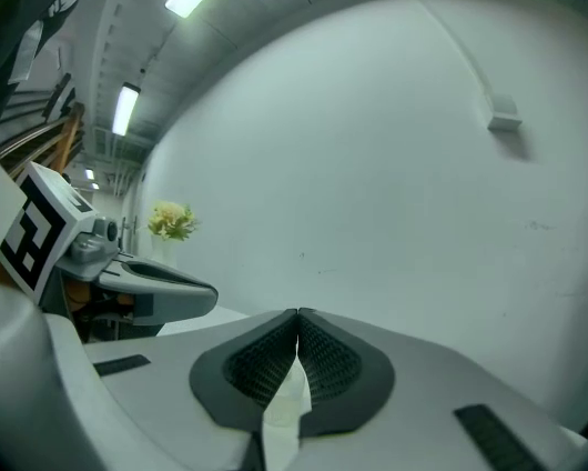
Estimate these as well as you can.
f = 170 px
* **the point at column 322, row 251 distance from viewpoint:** 0.441 m.
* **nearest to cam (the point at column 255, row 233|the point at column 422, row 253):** The point at column 422, row 253.
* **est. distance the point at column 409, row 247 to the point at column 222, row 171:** 0.807 m.
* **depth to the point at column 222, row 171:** 0.739 m.
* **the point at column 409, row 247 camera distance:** 0.323 m.
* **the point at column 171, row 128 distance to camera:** 1.519 m.
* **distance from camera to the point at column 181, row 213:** 0.445 m.
